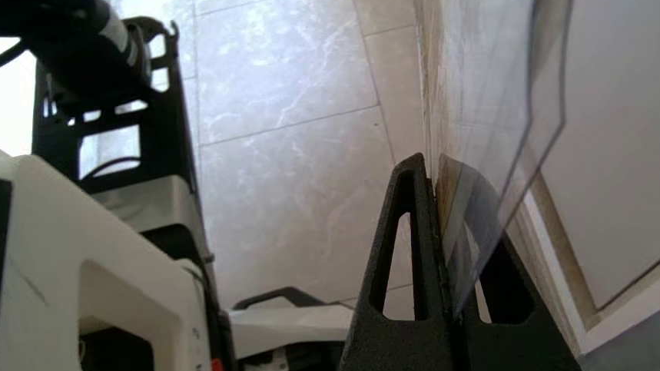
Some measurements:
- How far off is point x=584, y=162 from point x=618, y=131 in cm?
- 16.1 cm
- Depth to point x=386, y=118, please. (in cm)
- 153.4 cm
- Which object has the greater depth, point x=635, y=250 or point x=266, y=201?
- Point x=266, y=201
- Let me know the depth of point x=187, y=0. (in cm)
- 196.6 cm
